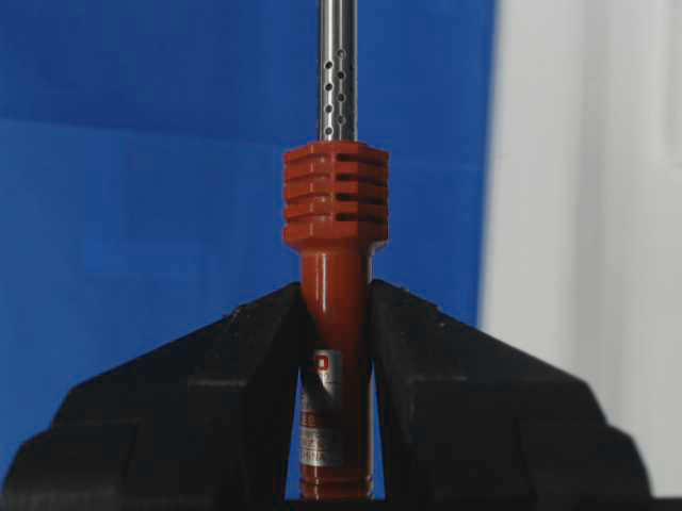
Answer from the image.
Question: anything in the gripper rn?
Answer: Yes, an orange-red tool handle

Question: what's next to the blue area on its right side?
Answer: A blurry white object or surface is to the right of the blue area.

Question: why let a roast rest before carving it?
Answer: Resting lets the juices settle back into the meat so less runs out when you cut it.

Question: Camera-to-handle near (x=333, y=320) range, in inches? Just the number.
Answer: 5.9

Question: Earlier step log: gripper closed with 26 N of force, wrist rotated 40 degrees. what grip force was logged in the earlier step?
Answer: 26 N

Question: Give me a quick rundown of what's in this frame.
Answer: Two black gripper fingers are closed around the orange-red handle of a tool that looks like a soldering iron, with a perforated metal shaft pointing up the frame. Behind it is a flat blue surface, with a blurry white object or surface along the right side.

